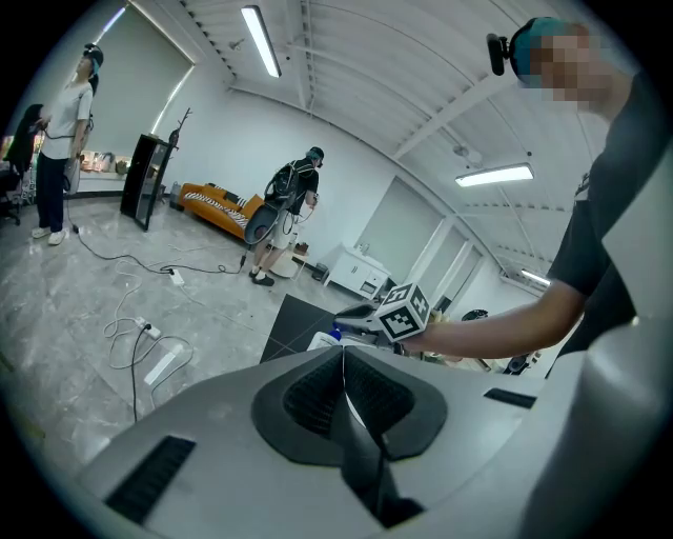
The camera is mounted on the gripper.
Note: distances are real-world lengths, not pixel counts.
Input: I'd like to know the distance between the spot at (349, 250) and the spot at (460, 159).
Output: Between the spot at (349, 250) and the spot at (460, 159), the distance is 7.7 ft.
Input: I'd like to know the distance between the spot at (446, 240) and the spot at (305, 167).
Output: Between the spot at (446, 240) and the spot at (305, 167), the distance is 11.6 ft.
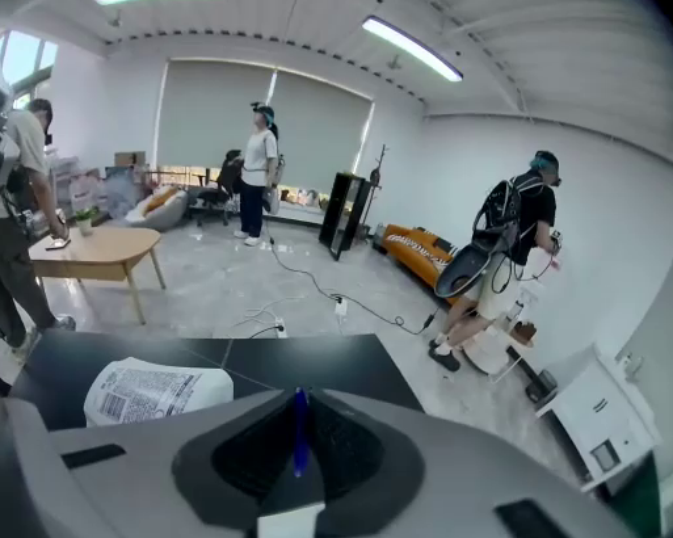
Input: I'd like to know the distance between the spot at (427, 297) and the spot at (255, 135).
Output: Between the spot at (427, 297) and the spot at (255, 135), the distance is 9.1 ft.
Input: I'd like to know the distance between the spot at (244, 126) and the spot at (244, 192).
Output: Between the spot at (244, 126) and the spot at (244, 192), the distance is 4.7 ft.
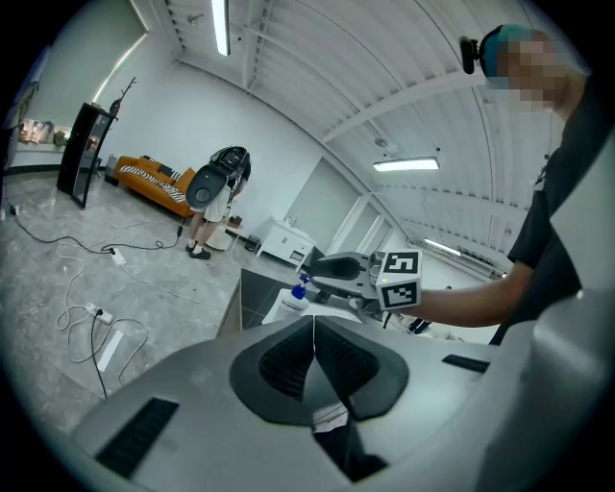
Input: I'd like to know the distance between the spot at (332, 209) and the spot at (355, 268).
Output: Between the spot at (332, 209) and the spot at (355, 268), the distance is 11.6 ft.
Input: I'd like to know the distance between the spot at (390, 205) and the spot at (256, 172).
Output: Between the spot at (390, 205) and the spot at (256, 172), the distance is 12.4 ft.
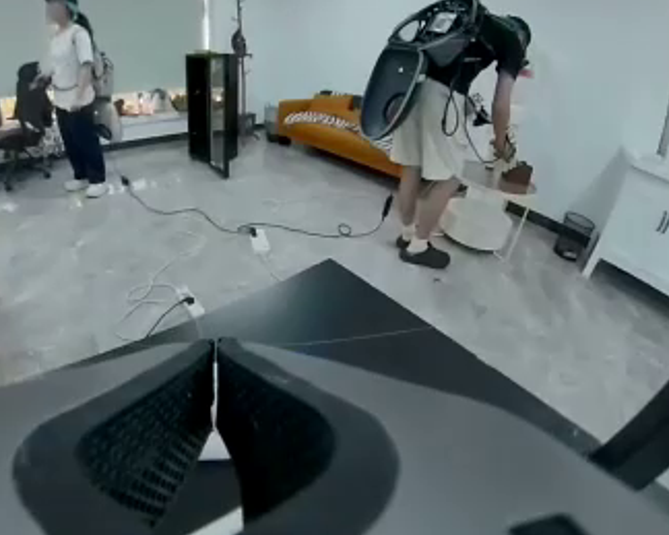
Input: I'd like to know the distance between the spot at (259, 191) and the spot at (339, 27).
Output: Between the spot at (259, 191) and the spot at (339, 27), the distance is 7.3 ft.
Input: I'd like to know the distance between the spot at (160, 189) and the spot at (184, 127).
Output: Between the spot at (160, 189) and the spot at (184, 127), the distance is 4.9 ft.
